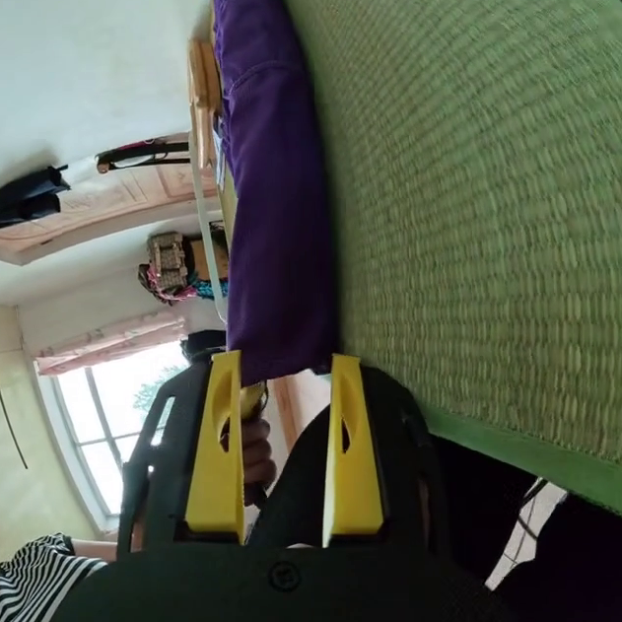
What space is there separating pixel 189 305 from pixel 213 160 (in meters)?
3.066

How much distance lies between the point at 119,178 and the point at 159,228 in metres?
1.048

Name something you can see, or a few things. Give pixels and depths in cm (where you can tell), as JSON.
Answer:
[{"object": "vest", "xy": [268, 178]}, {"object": "mat", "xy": [519, 208], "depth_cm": 9.9}]

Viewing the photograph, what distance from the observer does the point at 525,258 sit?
9.9 cm

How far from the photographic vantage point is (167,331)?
378.7cm

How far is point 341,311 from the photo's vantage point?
24.2 cm

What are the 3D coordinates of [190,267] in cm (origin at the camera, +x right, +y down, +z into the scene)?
(-139.5, -54.6, 310.4)

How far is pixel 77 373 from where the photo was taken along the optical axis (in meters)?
3.507

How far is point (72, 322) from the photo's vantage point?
3.233 meters

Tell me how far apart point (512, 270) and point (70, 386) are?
17.781ft

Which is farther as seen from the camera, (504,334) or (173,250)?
(173,250)

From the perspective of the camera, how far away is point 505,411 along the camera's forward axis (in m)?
0.107

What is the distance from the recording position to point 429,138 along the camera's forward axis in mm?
138

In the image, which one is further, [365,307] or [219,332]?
[219,332]

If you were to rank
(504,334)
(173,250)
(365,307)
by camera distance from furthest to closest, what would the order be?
(173,250), (365,307), (504,334)

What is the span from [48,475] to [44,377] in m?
1.669

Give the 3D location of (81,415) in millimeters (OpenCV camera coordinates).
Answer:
(-3940, 1616, 3517)

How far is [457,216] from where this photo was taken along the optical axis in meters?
0.131
